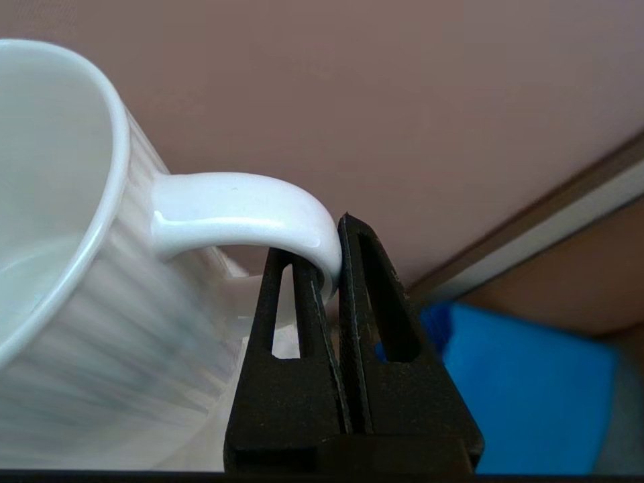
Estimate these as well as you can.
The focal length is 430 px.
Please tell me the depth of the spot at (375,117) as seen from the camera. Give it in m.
0.317 metres
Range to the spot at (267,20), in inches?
9.4 inches
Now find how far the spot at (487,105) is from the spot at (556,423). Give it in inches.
16.8 inches
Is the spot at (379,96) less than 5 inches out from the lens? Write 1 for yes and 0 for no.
0
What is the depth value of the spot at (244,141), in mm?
326 millimetres
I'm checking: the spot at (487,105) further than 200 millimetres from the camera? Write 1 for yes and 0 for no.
1
